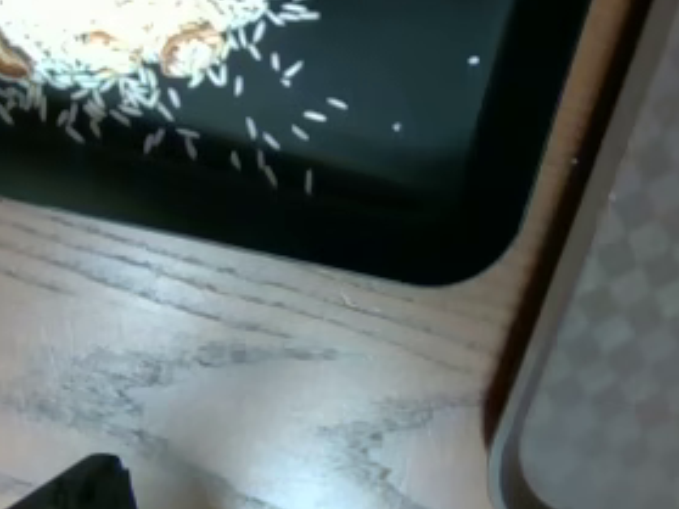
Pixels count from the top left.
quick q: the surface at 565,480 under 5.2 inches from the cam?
No.
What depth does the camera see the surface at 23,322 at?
26.4 centimeters.
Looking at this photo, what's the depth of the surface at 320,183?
25.1 centimeters.
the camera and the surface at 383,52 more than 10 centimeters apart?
Yes.
